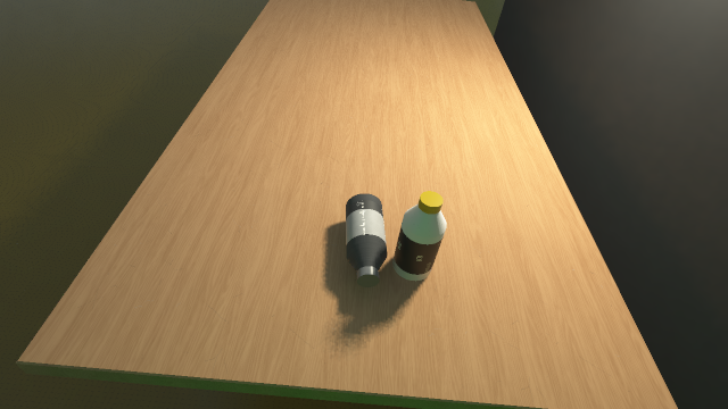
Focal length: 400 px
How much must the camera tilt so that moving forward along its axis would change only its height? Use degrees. 47 deg.
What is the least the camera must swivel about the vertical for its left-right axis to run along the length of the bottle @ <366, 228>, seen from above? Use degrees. 88 deg.
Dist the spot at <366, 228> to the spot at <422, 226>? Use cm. 9 cm.
